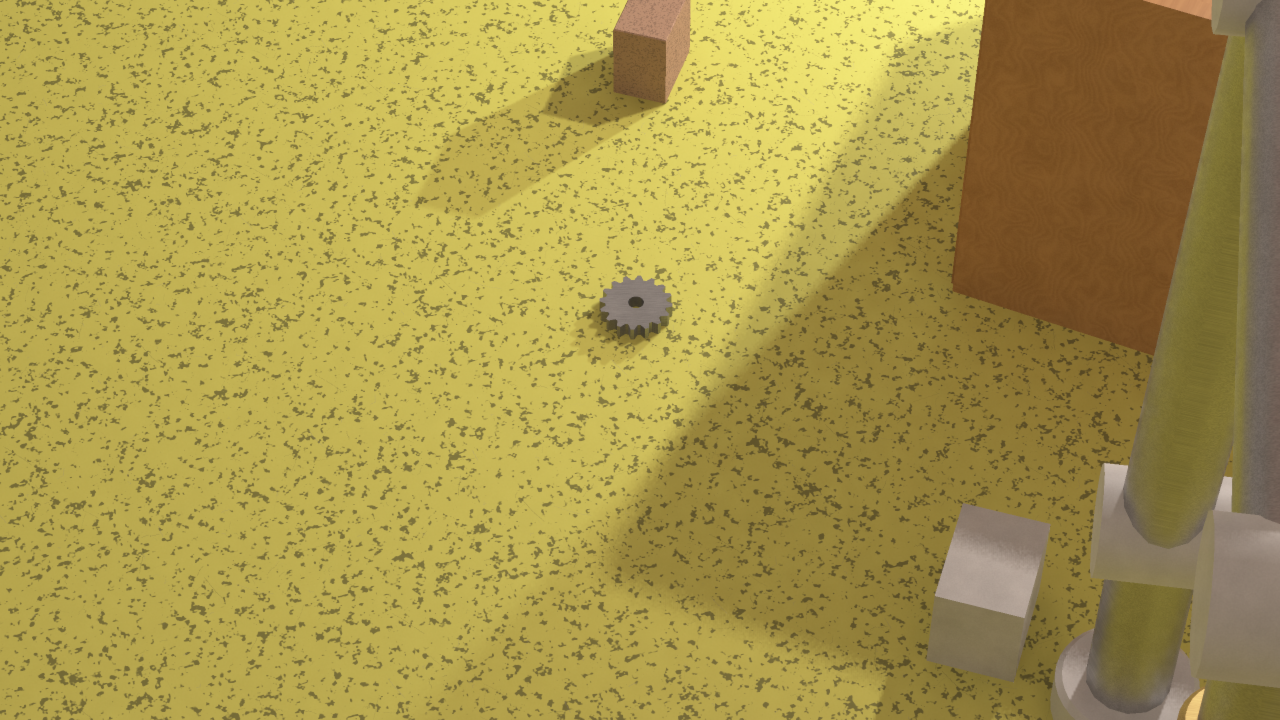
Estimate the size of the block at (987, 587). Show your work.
Physical size: about 10.3 cm
Edge pixels: (967, 670), (1006, 513)
Size in the image = sqrt((1006 - 967)^2 + (670 - 513)^2) = 162 px
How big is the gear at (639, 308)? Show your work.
Physical size: about 5.1 cm
Edge pixels: (599, 308), (672, 308)
Size in the image = 672 - 599 = 73 px
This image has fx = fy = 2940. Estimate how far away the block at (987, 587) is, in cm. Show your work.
Distance from the camera = focal length * physical size / size in the image = 2940 * 10.3 / 162 = 186.9 cm
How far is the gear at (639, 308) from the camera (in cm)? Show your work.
Distance from the camera = focal length * physical size / size in the image = 2940 * 5.1 / 73 = 205.4 cm
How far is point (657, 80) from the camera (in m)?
2.196
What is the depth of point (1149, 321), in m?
2.024
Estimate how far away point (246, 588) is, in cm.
190.9
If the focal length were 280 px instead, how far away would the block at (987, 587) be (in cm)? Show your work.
Distance from the camera = focal length * physical size / size in the image = 280 * 10.3 / 162 = 17.8 cm
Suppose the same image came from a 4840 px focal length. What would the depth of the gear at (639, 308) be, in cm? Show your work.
Distance from the camera = focal length * physical size / size in the image = 4840 * 5.1 / 73 = 338.1 cm
